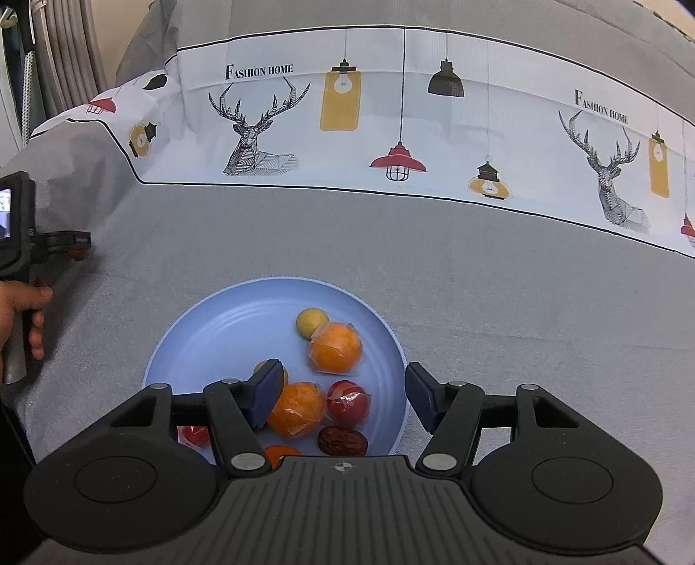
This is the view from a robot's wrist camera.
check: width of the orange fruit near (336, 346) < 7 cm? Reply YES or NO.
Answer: YES
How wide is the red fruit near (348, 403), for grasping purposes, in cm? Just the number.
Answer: 2.9
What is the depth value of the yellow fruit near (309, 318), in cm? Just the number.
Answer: 25.6
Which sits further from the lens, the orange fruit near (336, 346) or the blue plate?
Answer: blue plate
